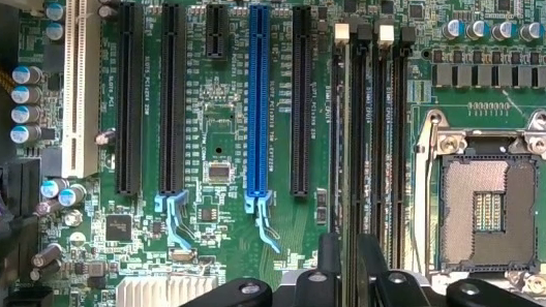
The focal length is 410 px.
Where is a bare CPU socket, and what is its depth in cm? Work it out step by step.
Position in the image: (489, 204)
Edges: (487, 270), (488, 156)
Size in pixels = sqrt((488 - 487)^2 + (270 - 156)^2) = 114 px
Real size: about 5.8 cm
Distance from the camera = focal length * real size / size in pixels = 410 * 5.8 / 114 = 20.9 cm
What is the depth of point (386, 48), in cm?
19.2
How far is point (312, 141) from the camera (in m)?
0.203
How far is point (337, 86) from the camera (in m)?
0.203
